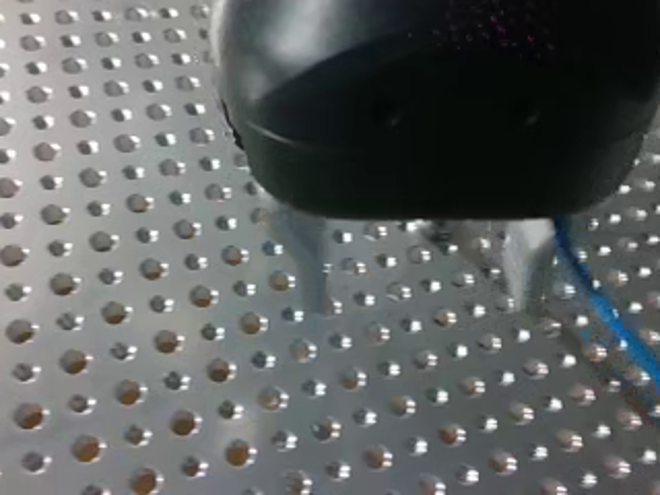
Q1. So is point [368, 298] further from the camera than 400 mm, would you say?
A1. No

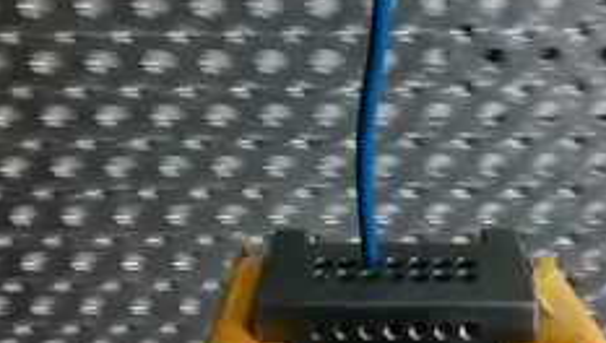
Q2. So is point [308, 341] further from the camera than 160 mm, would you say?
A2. No

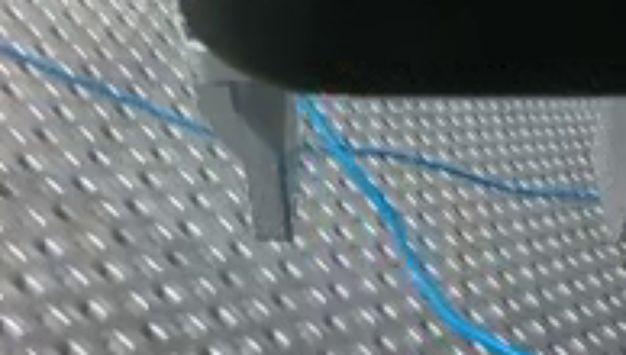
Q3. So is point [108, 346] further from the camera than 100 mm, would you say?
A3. Yes

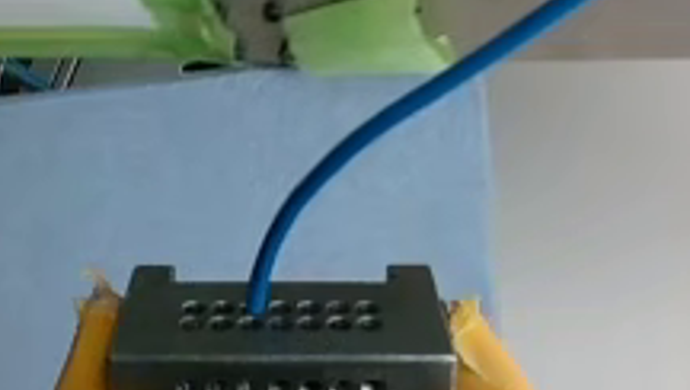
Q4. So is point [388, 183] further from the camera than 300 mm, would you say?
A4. Yes

